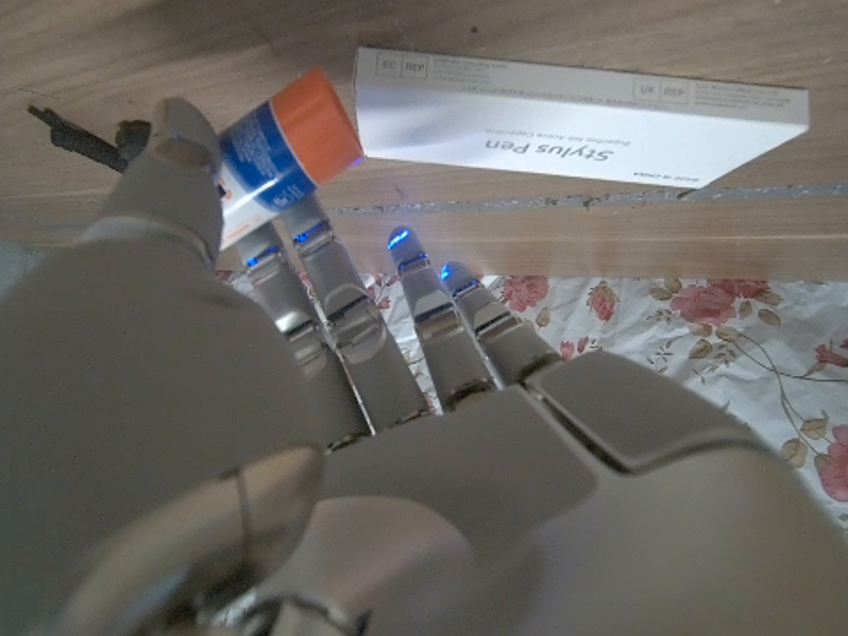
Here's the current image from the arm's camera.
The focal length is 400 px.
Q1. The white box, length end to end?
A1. roughly 18.5 cm

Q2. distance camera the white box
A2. roughly 17.3 cm

